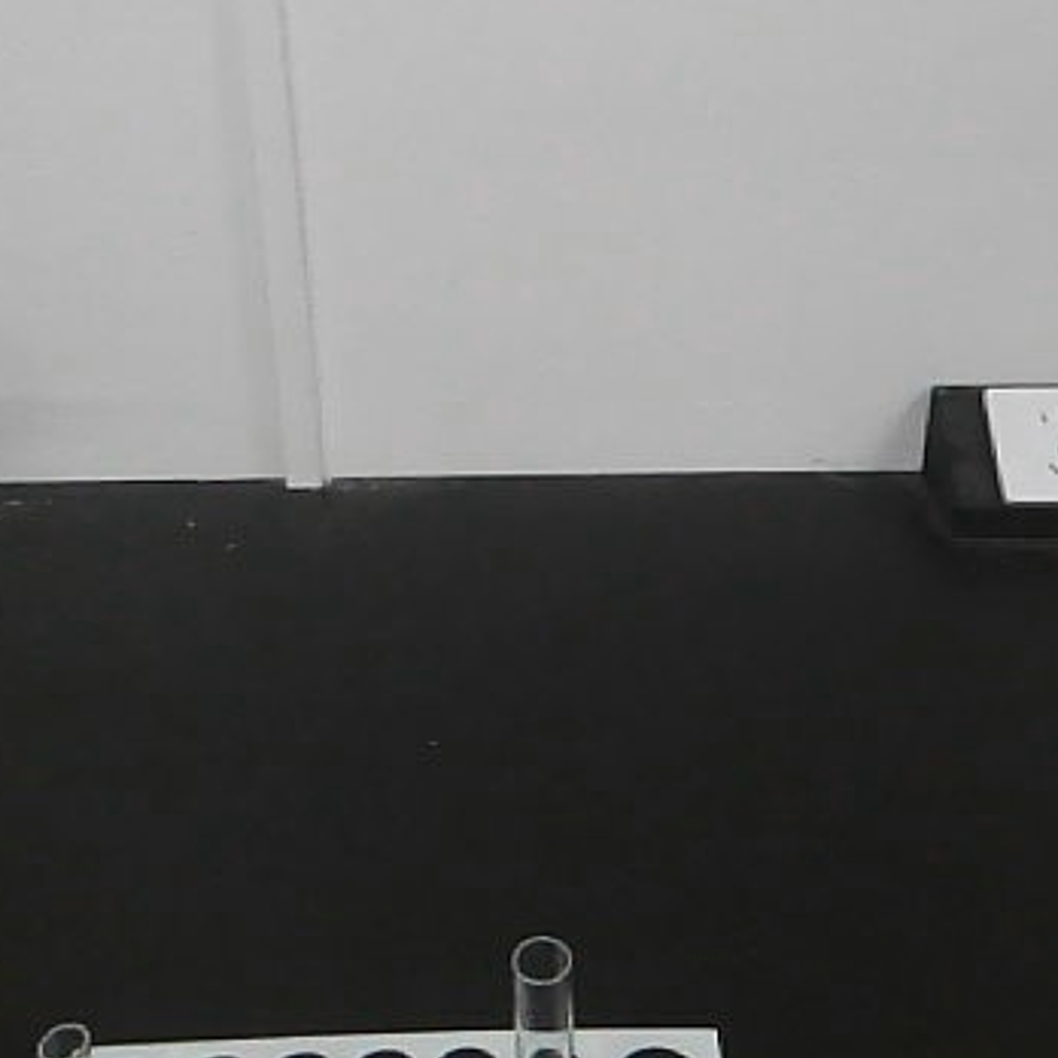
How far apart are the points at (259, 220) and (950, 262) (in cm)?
45.3
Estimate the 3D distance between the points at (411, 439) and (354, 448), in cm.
4.1
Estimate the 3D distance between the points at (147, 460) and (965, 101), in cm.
60.5
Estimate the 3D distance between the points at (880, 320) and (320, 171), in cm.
38.2
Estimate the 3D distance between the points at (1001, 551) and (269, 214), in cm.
52.0
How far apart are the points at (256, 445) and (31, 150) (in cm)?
24.4
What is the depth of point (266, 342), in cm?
100.8
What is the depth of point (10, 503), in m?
1.04
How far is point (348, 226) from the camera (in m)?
0.98
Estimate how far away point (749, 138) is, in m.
0.95
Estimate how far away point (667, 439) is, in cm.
104.4
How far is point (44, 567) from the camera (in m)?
0.96
